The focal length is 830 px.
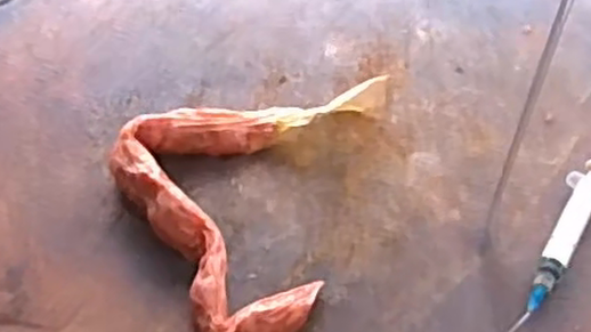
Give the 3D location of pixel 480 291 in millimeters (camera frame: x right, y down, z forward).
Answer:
(94, 63, 414)

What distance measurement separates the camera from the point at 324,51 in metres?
0.494

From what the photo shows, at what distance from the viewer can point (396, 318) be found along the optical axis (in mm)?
403

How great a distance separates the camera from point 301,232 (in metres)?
0.429

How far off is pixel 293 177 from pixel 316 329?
0.086 m

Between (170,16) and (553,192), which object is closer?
(553,192)

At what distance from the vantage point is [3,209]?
0.429 metres

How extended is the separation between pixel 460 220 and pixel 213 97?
15.4 cm

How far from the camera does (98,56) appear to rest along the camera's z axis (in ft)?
1.592

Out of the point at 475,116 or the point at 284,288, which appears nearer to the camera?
the point at 284,288

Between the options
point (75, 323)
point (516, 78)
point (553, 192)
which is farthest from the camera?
point (516, 78)

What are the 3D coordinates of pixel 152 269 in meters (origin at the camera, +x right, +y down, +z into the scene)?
(-0.070, 0.051, 0.414)

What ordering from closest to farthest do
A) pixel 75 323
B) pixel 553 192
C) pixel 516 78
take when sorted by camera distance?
1. pixel 75 323
2. pixel 553 192
3. pixel 516 78

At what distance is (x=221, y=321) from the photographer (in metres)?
0.381

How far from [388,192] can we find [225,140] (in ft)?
0.301

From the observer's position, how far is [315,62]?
1.607 ft

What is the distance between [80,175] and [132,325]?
90mm

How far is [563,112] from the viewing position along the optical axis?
47.4cm

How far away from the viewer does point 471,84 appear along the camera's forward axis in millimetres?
487

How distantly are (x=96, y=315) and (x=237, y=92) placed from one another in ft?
0.487

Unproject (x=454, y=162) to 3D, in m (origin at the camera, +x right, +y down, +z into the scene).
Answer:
(0.088, -0.002, 0.455)

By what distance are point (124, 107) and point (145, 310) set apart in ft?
0.402

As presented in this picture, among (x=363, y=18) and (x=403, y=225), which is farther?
(x=363, y=18)
